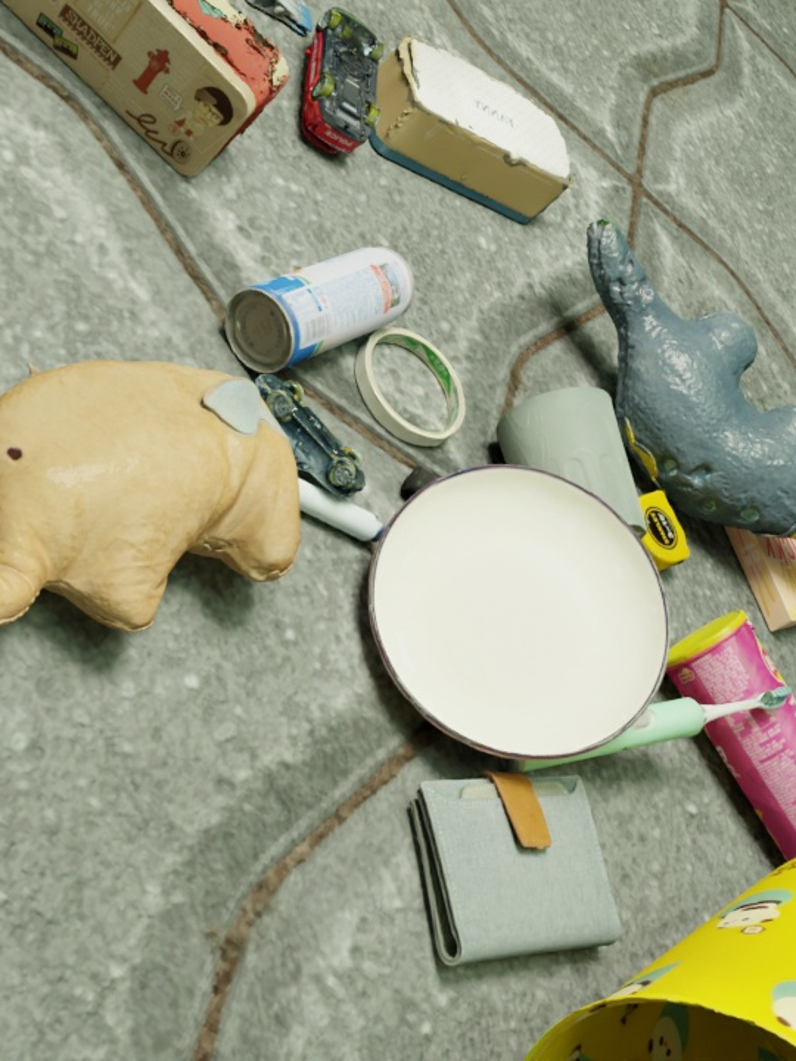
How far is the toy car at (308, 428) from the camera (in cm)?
80.6
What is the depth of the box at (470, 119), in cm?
106.3
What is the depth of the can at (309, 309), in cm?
86.1
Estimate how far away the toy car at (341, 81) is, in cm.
98.5
